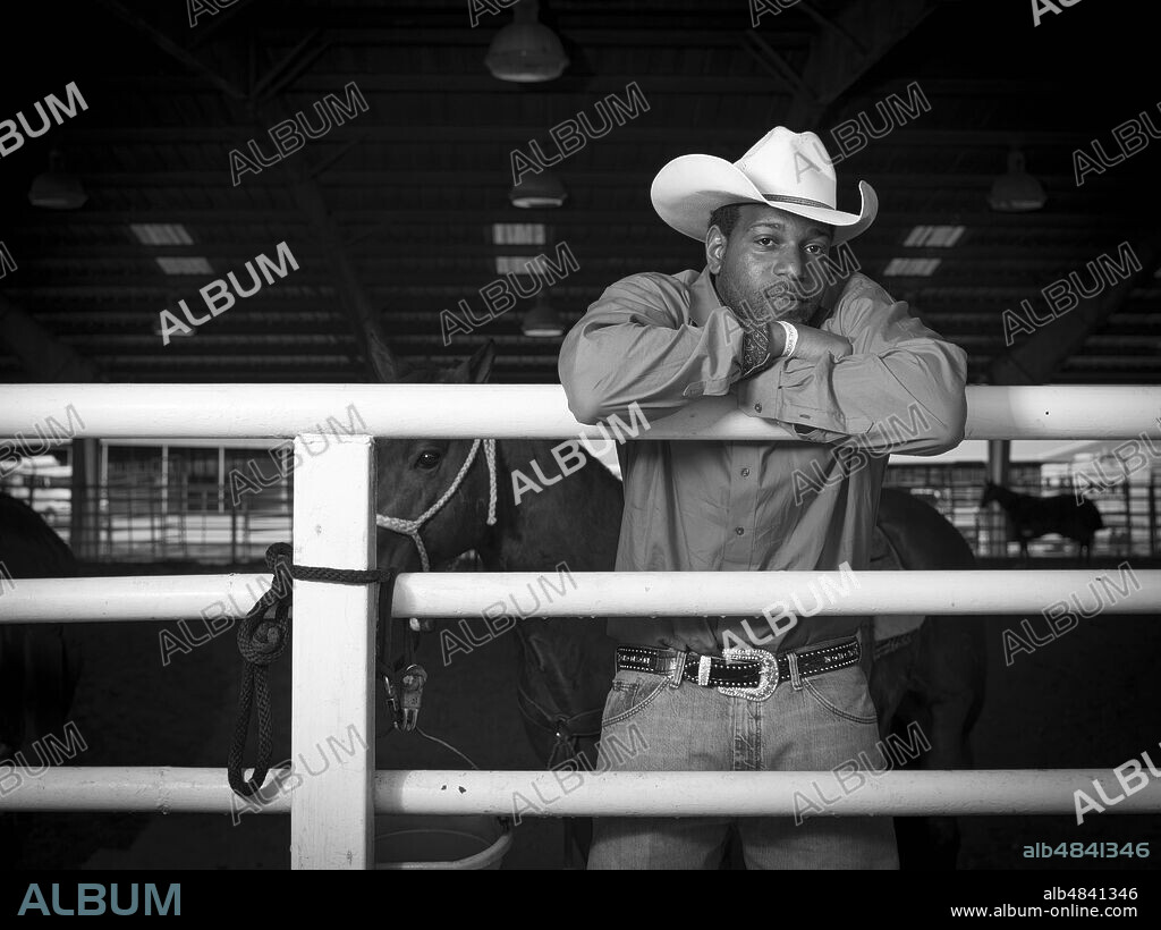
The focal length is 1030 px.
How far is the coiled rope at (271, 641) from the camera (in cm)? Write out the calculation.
Edge pixels: (275, 543), (254, 795)
True span ≈ 38.1 cm
Apparent span = sqrt((275 - 254)^2 + (795 - 543)^2) = 253 px
Distance from the camera = focal length * true span / apparent span = 1030 * 38.1 / 253 = 155.1 cm
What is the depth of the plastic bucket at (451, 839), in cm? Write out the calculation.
Edge pixels: (374, 841), (512, 841)
True span ≈ 34.0 cm
Apparent span = 512 - 374 = 138 px
Distance from the camera = focal length * true span / apparent span = 1030 * 34.0 / 138 = 253.8 cm
